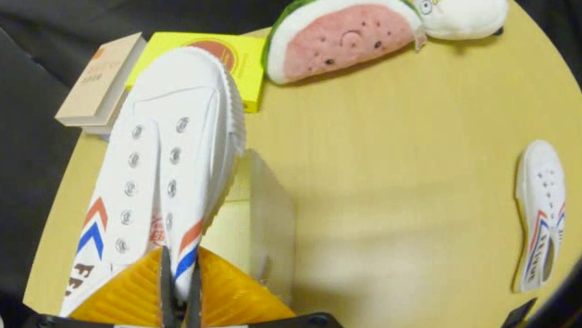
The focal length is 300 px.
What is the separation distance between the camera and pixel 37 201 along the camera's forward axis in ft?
2.437

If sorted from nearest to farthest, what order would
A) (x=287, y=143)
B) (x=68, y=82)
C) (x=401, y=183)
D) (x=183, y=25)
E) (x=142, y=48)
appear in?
(x=401, y=183)
(x=287, y=143)
(x=142, y=48)
(x=183, y=25)
(x=68, y=82)

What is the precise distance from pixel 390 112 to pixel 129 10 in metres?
0.706

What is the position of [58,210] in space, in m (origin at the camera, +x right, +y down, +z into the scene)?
(-0.501, 0.149, 0.518)

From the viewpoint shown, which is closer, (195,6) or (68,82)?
(195,6)

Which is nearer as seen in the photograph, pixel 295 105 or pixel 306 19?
pixel 306 19

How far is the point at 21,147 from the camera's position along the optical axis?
67.3cm

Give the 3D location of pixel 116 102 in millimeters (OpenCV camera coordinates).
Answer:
(-343, -136, 506)

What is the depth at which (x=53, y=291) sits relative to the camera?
0.408m

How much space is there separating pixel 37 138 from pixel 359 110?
975 mm

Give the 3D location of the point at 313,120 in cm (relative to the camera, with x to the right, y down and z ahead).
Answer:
(3.8, -7.9, 49.4)

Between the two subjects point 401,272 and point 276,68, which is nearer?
point 401,272

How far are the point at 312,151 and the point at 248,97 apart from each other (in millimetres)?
154

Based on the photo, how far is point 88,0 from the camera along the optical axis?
0.547 m

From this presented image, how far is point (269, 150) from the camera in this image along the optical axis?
484 mm

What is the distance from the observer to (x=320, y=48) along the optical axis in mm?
452

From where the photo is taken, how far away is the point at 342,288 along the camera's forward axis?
346mm

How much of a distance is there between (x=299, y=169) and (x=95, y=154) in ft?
1.568

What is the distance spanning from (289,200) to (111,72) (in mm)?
475

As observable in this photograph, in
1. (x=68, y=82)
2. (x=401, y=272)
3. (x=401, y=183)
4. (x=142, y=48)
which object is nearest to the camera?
(x=401, y=272)

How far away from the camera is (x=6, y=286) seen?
0.607 meters

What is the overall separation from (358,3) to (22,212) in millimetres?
1150

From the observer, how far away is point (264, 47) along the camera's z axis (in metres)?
0.498
